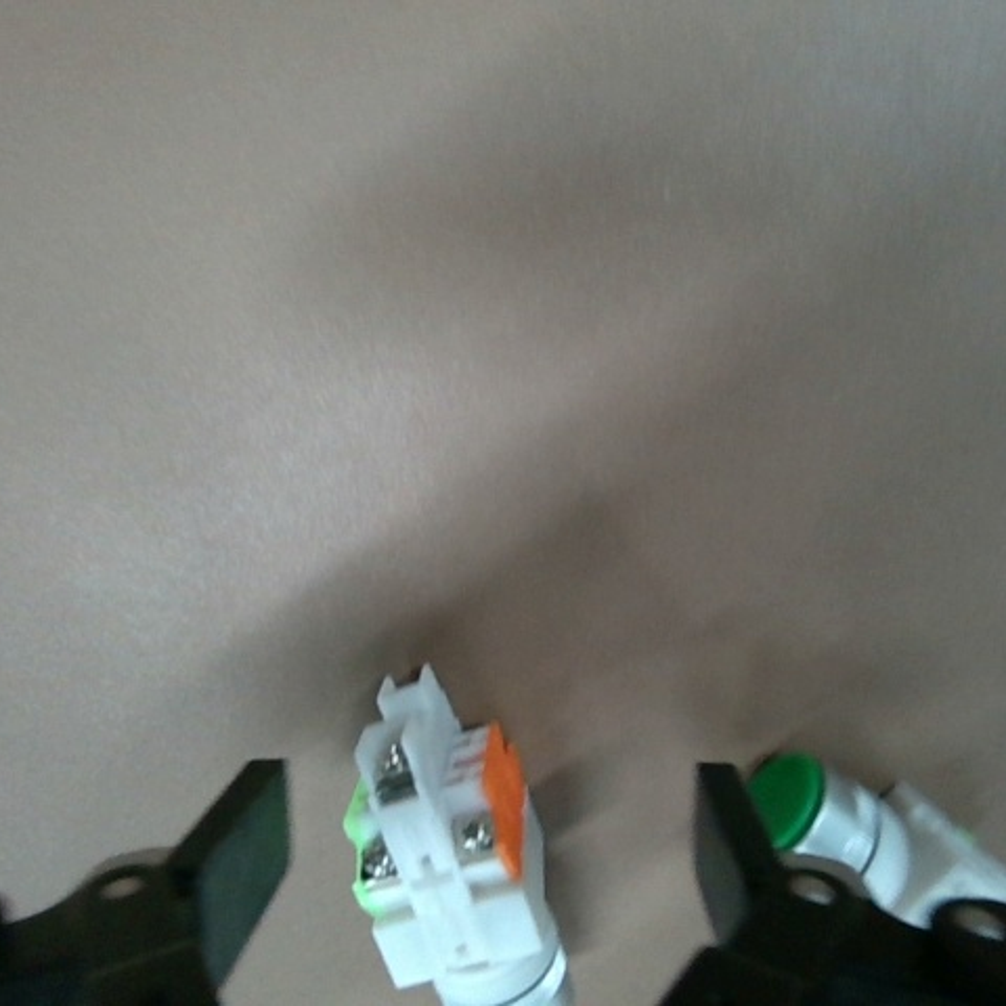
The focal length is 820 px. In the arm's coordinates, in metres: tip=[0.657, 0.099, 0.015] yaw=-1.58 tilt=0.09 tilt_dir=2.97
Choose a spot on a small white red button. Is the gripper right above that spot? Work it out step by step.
Small white red button: pixel (443, 841)
Where the gripper would land: (492, 819)
Error right in the image ≈ -0.007 m
Error up in the image ≈ 0.006 m (measured parallel to the ground, though from here the point appears below the landing spot)
Image right, in the arm's axes = (cos(yaw), sin(yaw)) = (cos(-1.58), sin(-1.58)) = (-0.009, -1.000)
Image up, in the arm's axes = (-sin(yaw), cos(yaw)) = (1.000, -0.009)
Move = error right × image right + error up × image up = -0.007 × (-0.009, -1.000) + 0.006 × (1.000, -0.009) = (0.006, 0.007) m
Goal = tip + move = (0.657, 0.099) + (0.006, 0.007) = (0.663, 0.106) m
Distance to move = √(0.006² + 0.007²) = 0.009 m
Lined up (within 0.02 m)? 0.009 < 0.02, so yes
